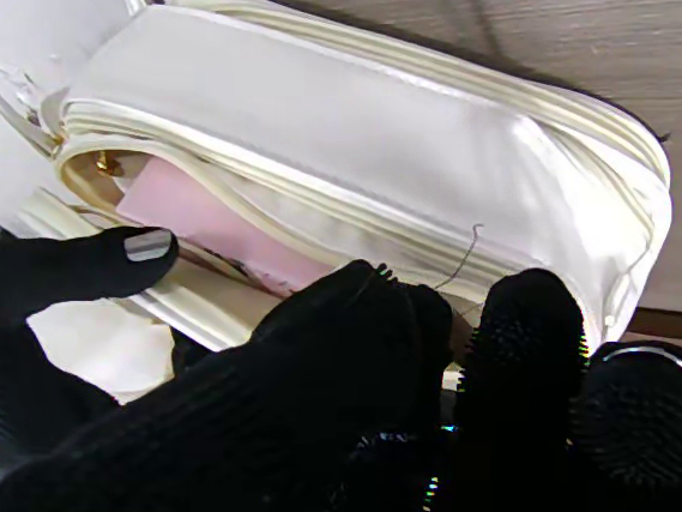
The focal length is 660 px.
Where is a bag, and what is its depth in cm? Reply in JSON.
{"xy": [349, 145], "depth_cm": 23.4}
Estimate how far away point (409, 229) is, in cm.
22.9
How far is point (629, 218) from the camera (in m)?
0.238
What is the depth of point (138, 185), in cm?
26.9
